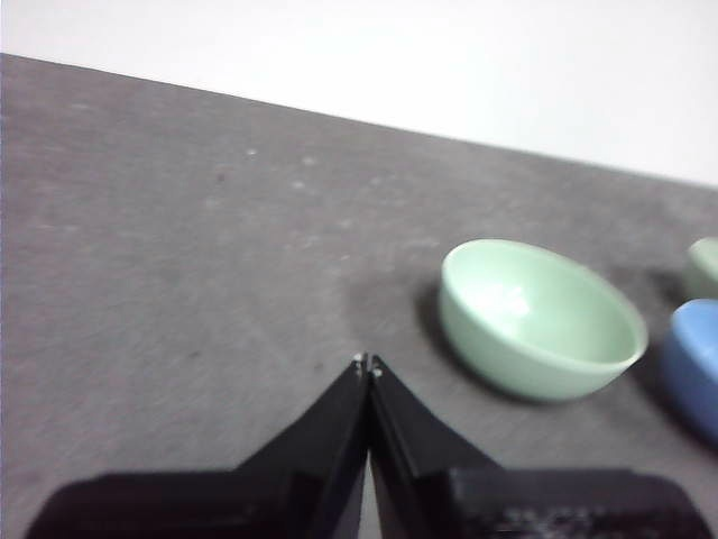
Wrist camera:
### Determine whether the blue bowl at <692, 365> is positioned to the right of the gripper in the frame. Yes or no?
yes

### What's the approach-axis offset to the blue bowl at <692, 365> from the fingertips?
18.9 centimetres

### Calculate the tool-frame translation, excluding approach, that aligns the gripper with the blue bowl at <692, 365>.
right 21.3 centimetres / down 10.6 centimetres

